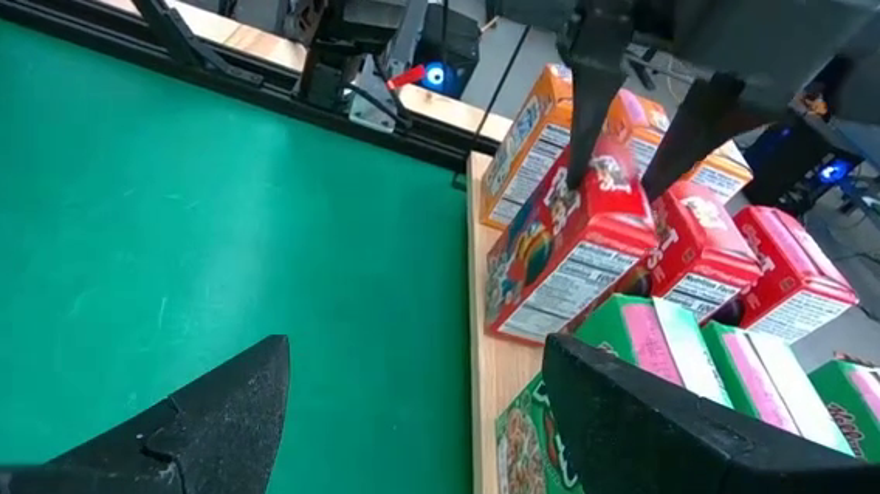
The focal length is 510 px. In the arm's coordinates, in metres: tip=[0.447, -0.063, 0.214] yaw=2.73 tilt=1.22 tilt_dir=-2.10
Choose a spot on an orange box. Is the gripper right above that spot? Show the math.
Orange box: at (536, 138)
Spot straight below the gripper: below the picture
Offset right in the picture ~ 0.125 m
Offset up in the picture ~ 0.276 m
Picture right, in the arm's axes = (cos(yaw), sin(yaw)) = (cos(2.73), sin(2.73)) = (-0.916, 0.400)
Picture up, in the arm's axes = (-sin(yaw), cos(yaw)) = (-0.400, -0.916)
Move = offset right * picture right + offset up * picture up = 0.125 * (-0.916, 0.400) + 0.276 * (-0.400, -0.916) = (-0.225, -0.203) m
Goal = tip + move = (0.447, -0.063) + (-0.225, -0.203) = (0.222, -0.266) m
Distance to move = sqrt((-0.225)**2 + (-0.203)**2) = 0.303 m
Lined up (within 0.02 m)? 0.303 >= 0.02, so no
